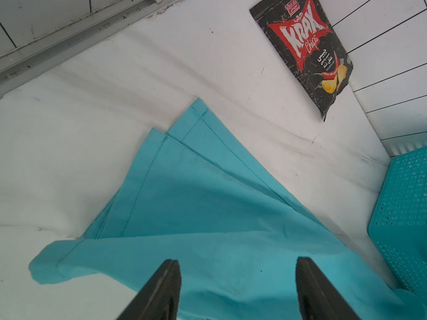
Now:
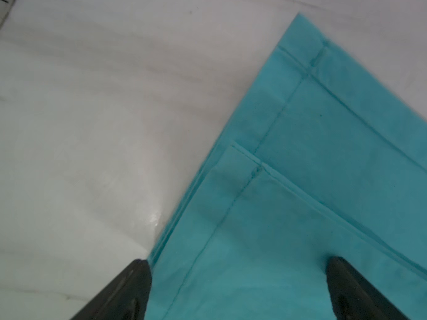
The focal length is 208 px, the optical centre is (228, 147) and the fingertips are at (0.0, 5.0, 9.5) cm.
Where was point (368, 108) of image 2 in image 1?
[222, 135]
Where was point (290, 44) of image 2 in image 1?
[195, 106]
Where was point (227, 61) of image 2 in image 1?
[166, 109]
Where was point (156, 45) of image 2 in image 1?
[134, 95]
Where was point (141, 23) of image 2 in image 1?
[129, 85]
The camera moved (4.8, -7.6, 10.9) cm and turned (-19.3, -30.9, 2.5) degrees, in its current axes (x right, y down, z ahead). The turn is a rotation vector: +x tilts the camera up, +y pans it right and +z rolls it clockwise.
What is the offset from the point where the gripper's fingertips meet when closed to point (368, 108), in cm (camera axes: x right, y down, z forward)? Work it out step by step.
In image 1: (222, 135)
Lens distortion: small
With the camera's turn undone = (222, 135) rotated by (19.3, 30.9, -2.5) degrees = (348, 48)
Parallax in y = 48 − 108 = -60 px
Pixels from centre = 48 − 147 = -99 px
Depth = (focal length × move down − pixels from centre × move ahead) / parallax = (208 × (-7.6) − (-99) × 10.9) / (-60) = (-1580.8 − (-1079.1)) / (-60) = -501.7 / (-60) = 8.4 cm
Right of the camera ≈ 5.6 cm
Down from the camera ≈ -1.4 cm
From the fingertips = (right, down, depth) − fingertips = (5.6, -1.4, 8.4) − (0.0, 5.0, 9.5) = (5.6, -6.4, -1.1) cm
Between the fingers? no
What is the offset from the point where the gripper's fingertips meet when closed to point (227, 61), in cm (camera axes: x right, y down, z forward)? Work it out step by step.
In image 1: (166, 109)
Lens distortion: small
With the camera's turn undone = (166, 109) rotated by (19.3, 30.9, -2.5) degrees = (278, 29)
Parallax in x = 278 − 227 = 51 px
Pixels from centre = 278 − 228 = 50 px
Depth = (focal length × move right − pixels from centre × move ahead) / parallax = (208 × 4.8 − 50 × 10.9) / 51 = (998.4 − 545) / 51 = 453.4 / 51 = 8.9 cm
Right of the camera ≈ 0.0 cm
Down from the camera ≈ -3.4 cm
From the fingertips = (right, down, depth) − fingertips = (0.0, -3.4, 8.9) − (0.0, 5.0, 9.5) = (0.0, -8.4, -0.6) cm
Between the fingers? no
